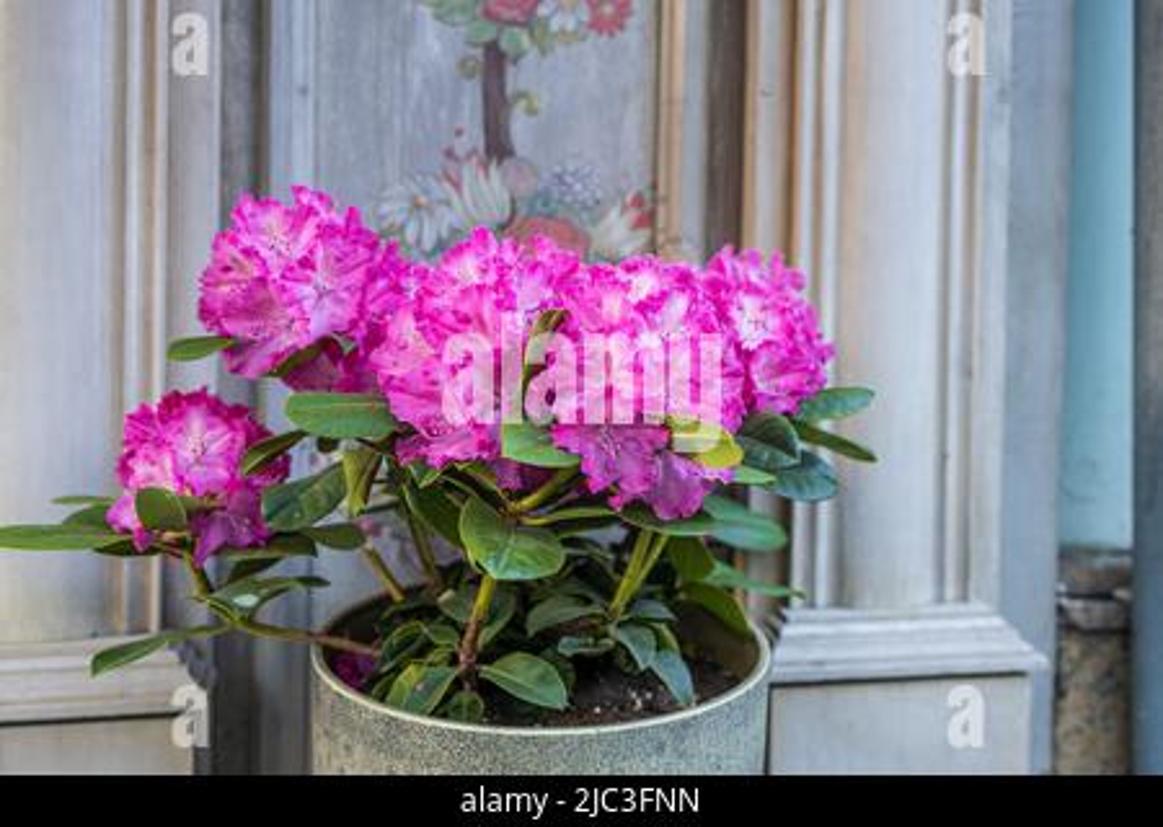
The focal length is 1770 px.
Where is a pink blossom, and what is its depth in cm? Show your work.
Pixel: (461, 342)
Edge pixels: (404, 461), (507, 241)
Size in the image = sqrt((507 - 404)^2 + (461 - 241)^2) = 243 px
True size: about 16.2 cm
Depth = focal length * true size / size in the image = 1770 * 16.2 / 243 = 118.0 cm
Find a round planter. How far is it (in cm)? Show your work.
Pixel: (549, 748)
Edge pixels: (316, 732), (766, 722)
Size in the image = sqrt((766 - 316)^2 + (732 - 722)^2) = 450 px
True size: about 31.5 cm
Depth = focal length * true size / size in the image = 1770 * 31.5 / 450 = 123.9 cm
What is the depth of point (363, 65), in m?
1.576
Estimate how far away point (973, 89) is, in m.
1.587
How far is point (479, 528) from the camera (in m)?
1.194
